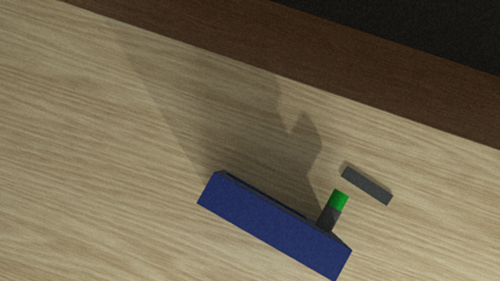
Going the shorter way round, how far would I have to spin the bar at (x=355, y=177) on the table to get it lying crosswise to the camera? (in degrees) ~33°
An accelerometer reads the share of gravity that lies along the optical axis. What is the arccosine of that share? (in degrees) ~3°
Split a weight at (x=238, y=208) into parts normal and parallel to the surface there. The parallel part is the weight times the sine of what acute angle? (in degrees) ~0°
